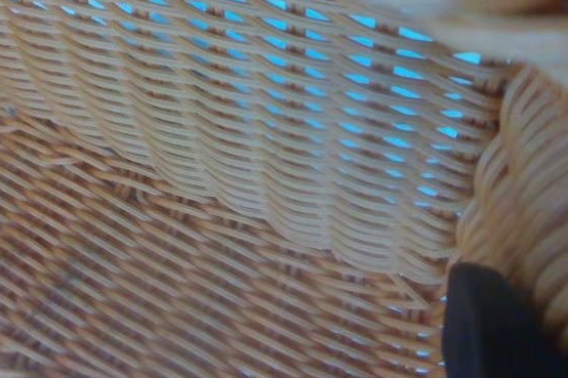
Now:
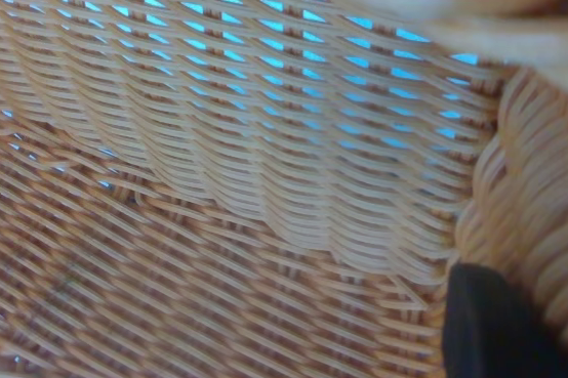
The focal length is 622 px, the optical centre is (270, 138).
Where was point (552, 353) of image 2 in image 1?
on the gripper
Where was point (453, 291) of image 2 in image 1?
on the gripper
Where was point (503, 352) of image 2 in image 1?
on the gripper
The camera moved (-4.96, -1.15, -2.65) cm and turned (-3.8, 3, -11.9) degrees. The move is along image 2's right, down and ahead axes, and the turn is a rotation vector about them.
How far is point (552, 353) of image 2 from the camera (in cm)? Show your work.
Same point in image 1: it moves with the camera, so can't triangulate
Depth ≈ 9.1 cm
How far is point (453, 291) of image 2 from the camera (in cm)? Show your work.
Same point in image 1: it moves with the camera, so can't triangulate
Depth ≈ 12.2 cm
